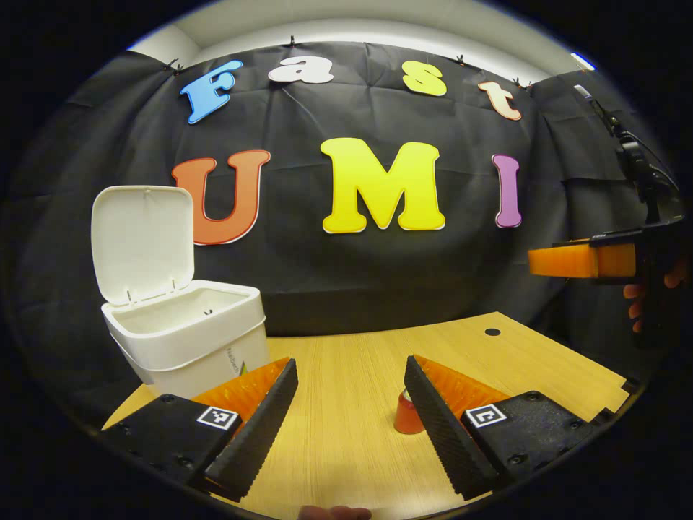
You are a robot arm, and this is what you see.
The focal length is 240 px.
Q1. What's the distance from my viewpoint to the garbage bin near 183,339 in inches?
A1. 6.4 inches.

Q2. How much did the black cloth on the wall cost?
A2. The photo can't show that.

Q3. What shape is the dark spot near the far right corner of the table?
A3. Round

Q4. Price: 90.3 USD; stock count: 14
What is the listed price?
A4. 90.3 USD

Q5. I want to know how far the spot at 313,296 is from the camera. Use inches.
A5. 23.6 inches.

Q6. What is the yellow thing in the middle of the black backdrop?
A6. A letter M

